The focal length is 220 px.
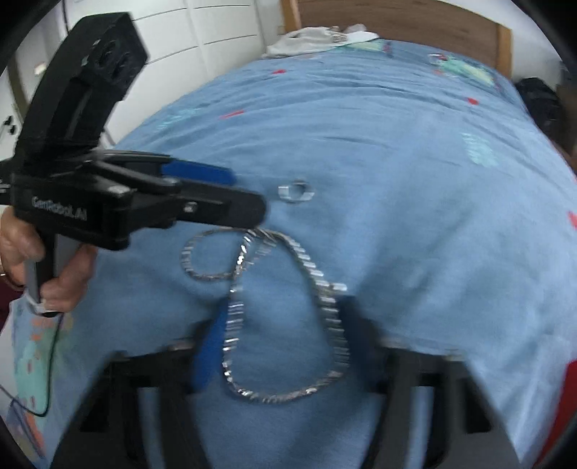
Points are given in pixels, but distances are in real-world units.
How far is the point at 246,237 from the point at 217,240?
2.1cm

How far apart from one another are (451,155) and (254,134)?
0.221m

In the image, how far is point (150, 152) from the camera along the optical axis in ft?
0.899

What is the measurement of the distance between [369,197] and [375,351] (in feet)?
0.347

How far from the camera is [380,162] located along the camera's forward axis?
0.167 metres

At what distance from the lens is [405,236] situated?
121mm

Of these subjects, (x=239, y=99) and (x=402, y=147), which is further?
(x=239, y=99)

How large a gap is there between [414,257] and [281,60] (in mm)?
978

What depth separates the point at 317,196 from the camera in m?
0.151

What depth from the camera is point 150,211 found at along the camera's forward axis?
0.210 feet

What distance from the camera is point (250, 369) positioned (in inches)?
3.66

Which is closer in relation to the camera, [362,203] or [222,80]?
[362,203]

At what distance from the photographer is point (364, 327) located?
0.085 metres

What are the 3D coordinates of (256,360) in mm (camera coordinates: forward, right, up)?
(95, -14, -56)

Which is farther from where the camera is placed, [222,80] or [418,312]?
[222,80]

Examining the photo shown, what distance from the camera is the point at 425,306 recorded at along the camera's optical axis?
0.310 ft

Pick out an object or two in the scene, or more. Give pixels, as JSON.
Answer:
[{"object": "silver chain necklace", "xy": [284, 324]}]

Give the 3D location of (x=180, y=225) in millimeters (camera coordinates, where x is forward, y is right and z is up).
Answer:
(159, -82, 14)
